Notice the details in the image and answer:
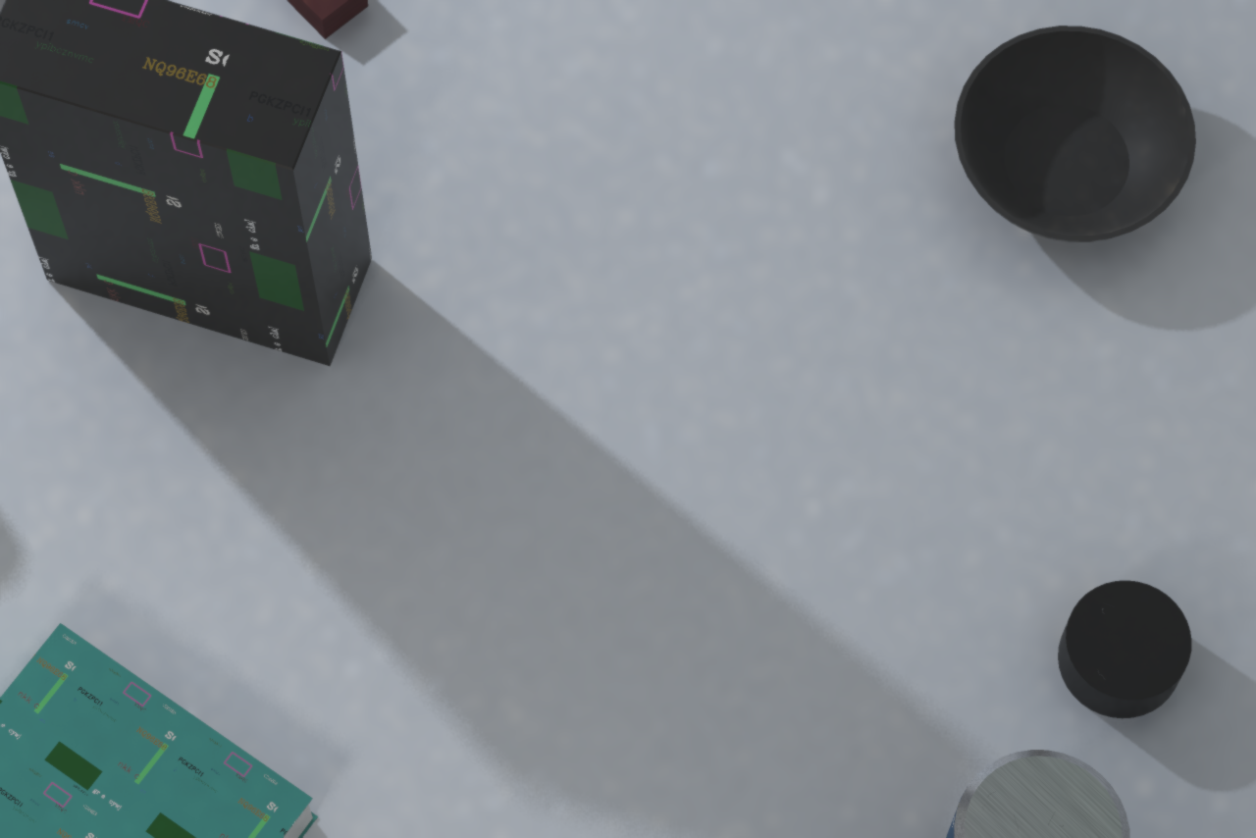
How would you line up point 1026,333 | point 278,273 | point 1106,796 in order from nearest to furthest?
point 1106,796 < point 278,273 < point 1026,333

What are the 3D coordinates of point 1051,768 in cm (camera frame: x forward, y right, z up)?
(139.3, 17.8, -14.7)

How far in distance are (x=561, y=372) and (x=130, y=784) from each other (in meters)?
0.287

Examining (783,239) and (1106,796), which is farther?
(783,239)

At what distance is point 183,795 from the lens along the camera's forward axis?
1466 millimetres

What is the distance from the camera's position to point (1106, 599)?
1508 mm

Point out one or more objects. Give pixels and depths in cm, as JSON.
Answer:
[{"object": "bowl", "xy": [1074, 133], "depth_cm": 162.5}]

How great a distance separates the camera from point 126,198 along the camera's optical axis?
1.470 meters

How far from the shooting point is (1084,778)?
139.2cm

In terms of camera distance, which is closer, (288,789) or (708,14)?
(288,789)

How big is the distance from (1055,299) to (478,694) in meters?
0.340

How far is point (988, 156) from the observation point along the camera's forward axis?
5.294ft

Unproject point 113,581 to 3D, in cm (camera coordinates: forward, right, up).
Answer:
(153.7, -23.9, -7.6)

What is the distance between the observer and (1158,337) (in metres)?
1.589

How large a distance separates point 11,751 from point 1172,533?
54.4 centimetres

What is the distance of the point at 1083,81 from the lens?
162.8cm

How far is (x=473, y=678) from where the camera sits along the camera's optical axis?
152.1 centimetres
